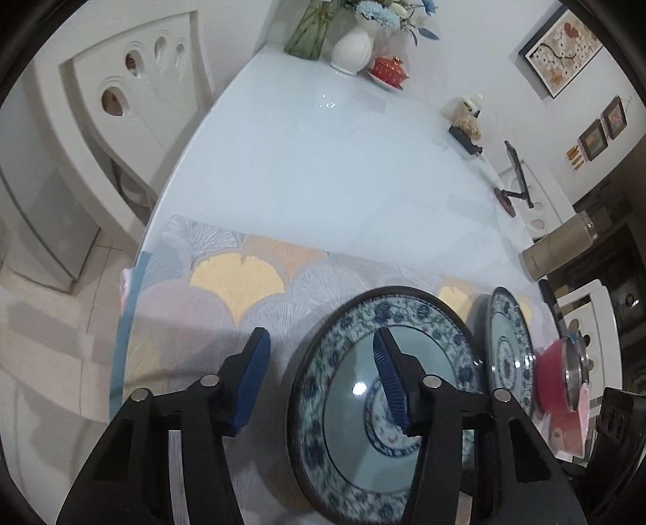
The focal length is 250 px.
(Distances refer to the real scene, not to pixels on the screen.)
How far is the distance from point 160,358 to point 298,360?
0.079 meters

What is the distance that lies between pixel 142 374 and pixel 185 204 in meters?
0.124

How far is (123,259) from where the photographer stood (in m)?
0.737

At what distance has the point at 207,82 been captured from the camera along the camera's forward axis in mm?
335

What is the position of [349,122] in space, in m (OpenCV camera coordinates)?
(0.045, -0.220, 0.323)

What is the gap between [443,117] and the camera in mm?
656

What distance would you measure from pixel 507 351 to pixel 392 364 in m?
0.235

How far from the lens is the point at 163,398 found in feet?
0.216

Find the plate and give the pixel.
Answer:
[357,424]

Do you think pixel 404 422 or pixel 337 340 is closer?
pixel 404 422

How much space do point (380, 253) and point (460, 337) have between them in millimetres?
102

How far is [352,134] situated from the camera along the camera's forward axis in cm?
30.4

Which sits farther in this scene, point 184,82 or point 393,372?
point 184,82

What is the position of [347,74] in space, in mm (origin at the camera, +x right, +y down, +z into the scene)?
(67, -483, 474)

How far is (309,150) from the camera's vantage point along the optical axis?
9.75 inches

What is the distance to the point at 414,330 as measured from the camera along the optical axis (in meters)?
0.174

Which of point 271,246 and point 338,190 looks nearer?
point 271,246

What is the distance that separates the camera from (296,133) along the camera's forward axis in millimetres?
256
